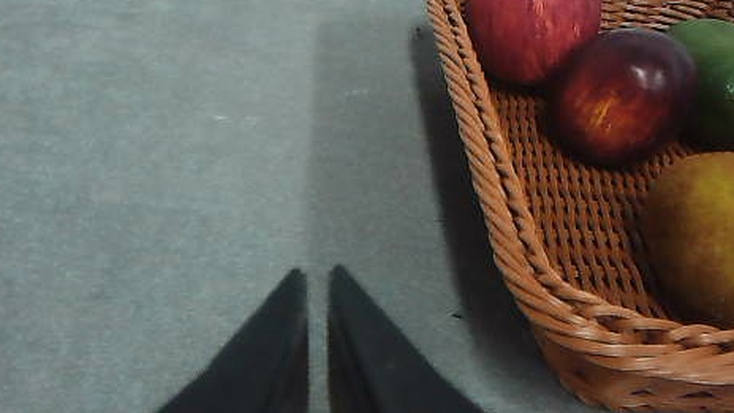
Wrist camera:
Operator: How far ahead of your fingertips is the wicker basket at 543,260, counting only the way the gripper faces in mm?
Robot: 75
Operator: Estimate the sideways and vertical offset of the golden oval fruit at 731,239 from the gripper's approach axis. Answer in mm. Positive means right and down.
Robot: 141, 56
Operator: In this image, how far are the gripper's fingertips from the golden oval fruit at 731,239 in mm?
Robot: 188
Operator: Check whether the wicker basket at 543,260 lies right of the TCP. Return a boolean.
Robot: true
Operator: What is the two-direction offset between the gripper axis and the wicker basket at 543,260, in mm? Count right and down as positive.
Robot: 64, 41
